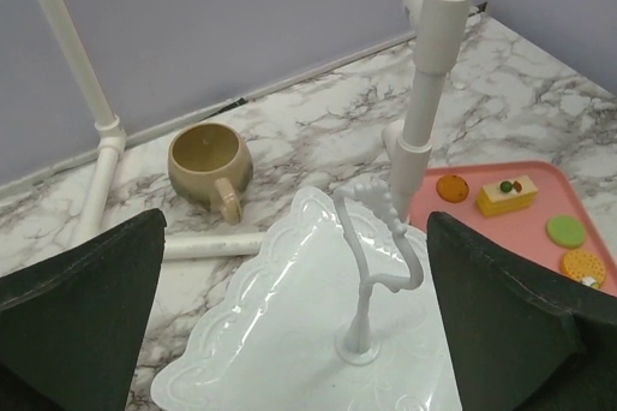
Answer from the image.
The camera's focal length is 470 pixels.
Q: Is a leftward move in the image the correct choice for getting from the orange round at x=451, y=186 to the green round at x=567, y=231?
A: no
Q: If a sheet were pulled sideways across the picture so it covered the orange round at x=451, y=186 before the green round at x=567, y=231, which side would it come from, right or left?
A: left
